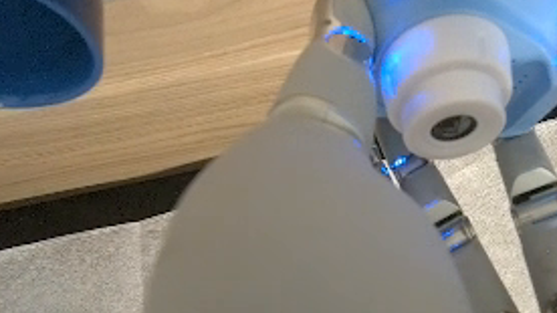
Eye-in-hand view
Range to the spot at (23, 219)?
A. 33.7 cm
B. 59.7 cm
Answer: B.
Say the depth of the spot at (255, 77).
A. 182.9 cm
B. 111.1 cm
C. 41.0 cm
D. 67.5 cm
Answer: C.
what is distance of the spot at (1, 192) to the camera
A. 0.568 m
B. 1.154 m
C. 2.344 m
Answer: A.
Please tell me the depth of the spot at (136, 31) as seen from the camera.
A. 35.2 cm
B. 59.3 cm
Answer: A.
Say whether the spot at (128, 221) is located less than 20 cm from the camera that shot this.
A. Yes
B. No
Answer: B.
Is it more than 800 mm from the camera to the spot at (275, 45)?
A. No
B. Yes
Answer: A.
